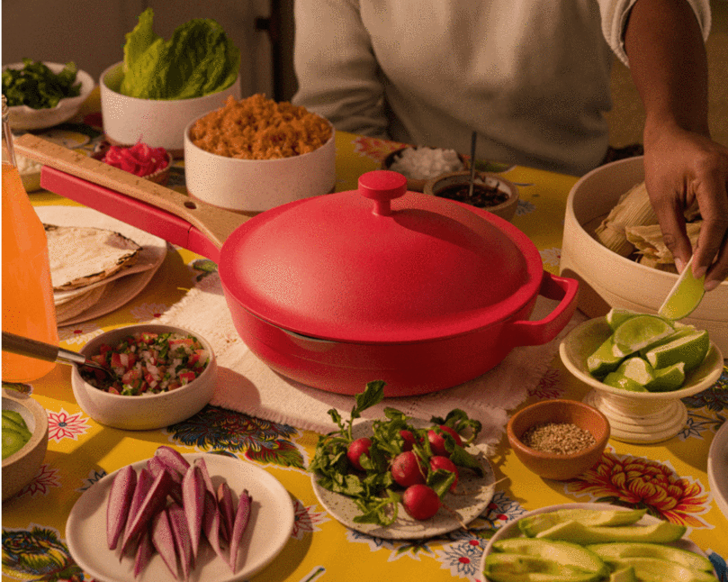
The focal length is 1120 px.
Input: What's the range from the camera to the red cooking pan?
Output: ~87.4 centimetres
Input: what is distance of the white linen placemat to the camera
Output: ~92.4 centimetres
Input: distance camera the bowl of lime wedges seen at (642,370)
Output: ~84.5 centimetres
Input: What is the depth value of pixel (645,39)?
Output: ~114.2 centimetres
